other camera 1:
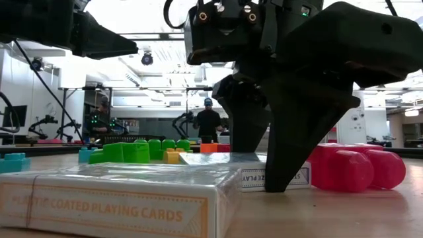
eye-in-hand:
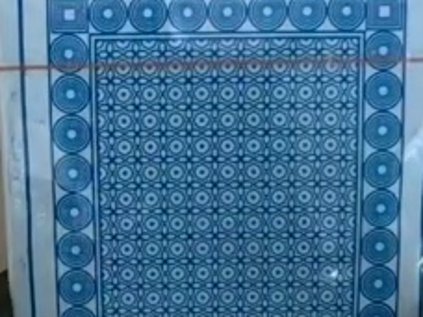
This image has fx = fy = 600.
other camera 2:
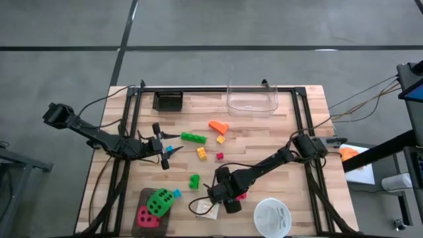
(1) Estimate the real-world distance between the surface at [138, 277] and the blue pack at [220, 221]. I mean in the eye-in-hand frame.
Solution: The surface at [138, 277] and the blue pack at [220, 221] sit about 14 mm from each other.
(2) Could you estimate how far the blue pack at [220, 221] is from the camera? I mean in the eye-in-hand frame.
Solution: The distance between the lens and the blue pack at [220, 221] is 87 mm.
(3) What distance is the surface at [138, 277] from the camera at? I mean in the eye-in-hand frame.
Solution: From the lens, the surface at [138, 277] is about 87 mm away.
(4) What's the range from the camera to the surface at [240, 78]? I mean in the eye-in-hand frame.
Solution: The distance from the camera to the surface at [240, 78] is 86 mm.
